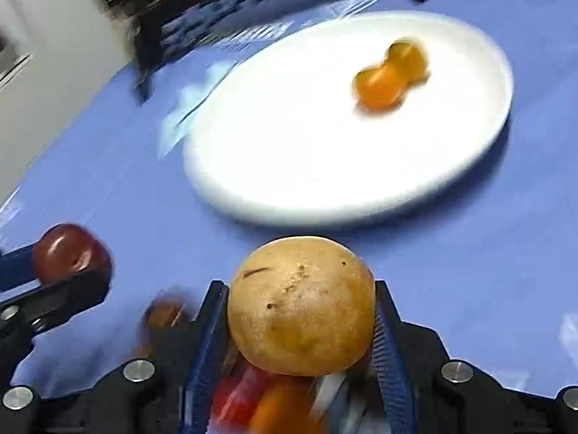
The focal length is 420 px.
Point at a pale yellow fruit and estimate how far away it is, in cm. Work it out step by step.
Pixel: (302, 293)
Endpoints: (228, 306), (373, 306)
Size in pixels = 373 - 228 = 145 px
Actual size: about 3.8 cm
Depth = focal length * actual size / size in pixels = 420 * 3.8 / 145 = 11.0 cm
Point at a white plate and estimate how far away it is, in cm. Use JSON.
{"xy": [283, 149], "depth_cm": 33.9}
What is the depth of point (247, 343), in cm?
10.4
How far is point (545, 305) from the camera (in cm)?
19.1
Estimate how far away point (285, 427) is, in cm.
16.5
